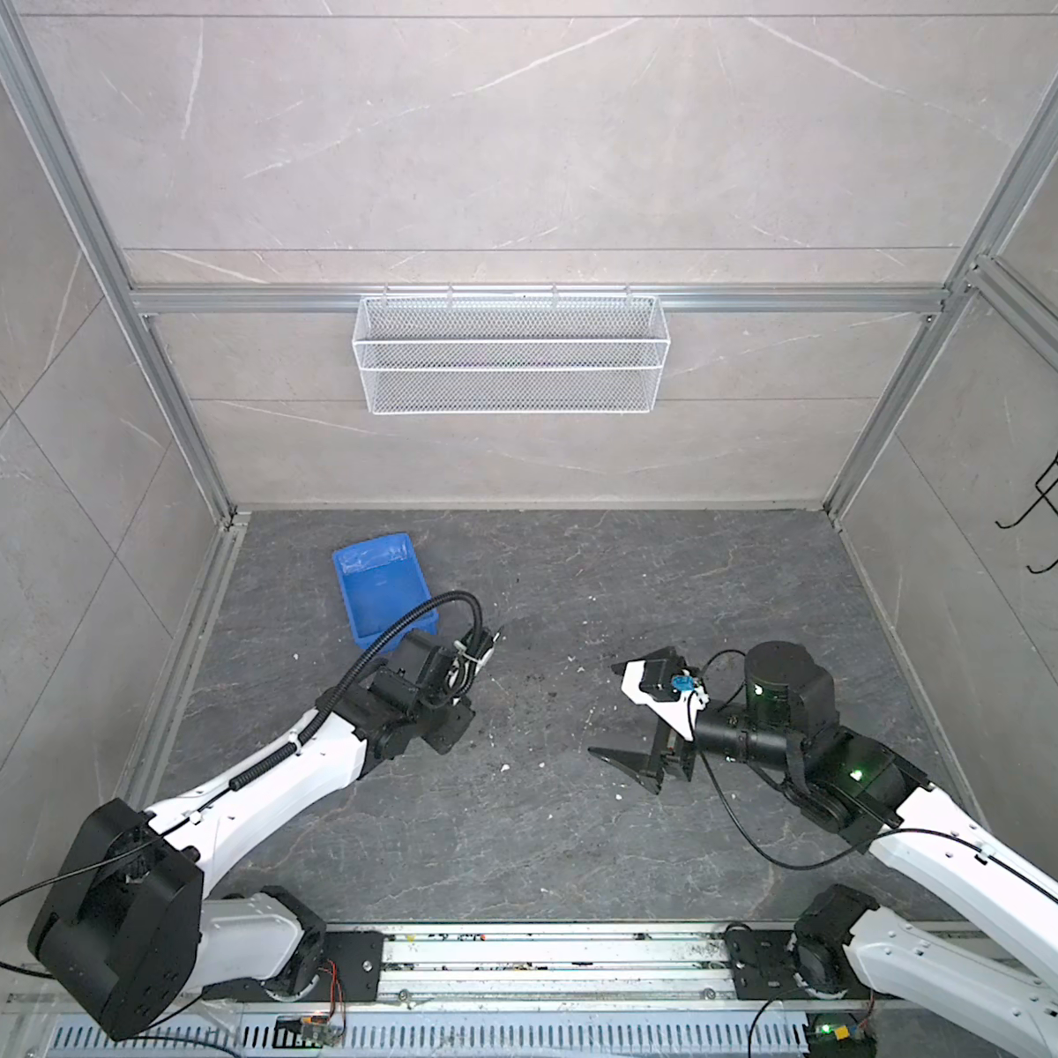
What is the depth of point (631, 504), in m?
1.25
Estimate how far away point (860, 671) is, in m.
1.01
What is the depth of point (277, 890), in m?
0.68
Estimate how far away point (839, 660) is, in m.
1.03
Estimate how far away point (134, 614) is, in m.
0.99
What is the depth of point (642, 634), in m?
1.05
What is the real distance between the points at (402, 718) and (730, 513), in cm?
84.7
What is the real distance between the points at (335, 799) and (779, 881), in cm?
59.1
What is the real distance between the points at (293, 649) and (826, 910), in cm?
80.2
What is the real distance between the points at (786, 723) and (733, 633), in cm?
51.5
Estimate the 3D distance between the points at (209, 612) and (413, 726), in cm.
63.1
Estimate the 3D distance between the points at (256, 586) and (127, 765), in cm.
33.4
